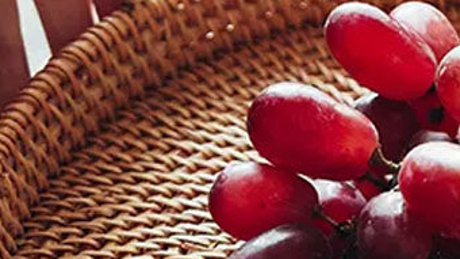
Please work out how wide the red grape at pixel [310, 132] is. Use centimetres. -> approximately 2.1 centimetres
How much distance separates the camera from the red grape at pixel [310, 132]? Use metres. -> approximately 0.641 metres
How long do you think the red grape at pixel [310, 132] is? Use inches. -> approximately 1.3 inches
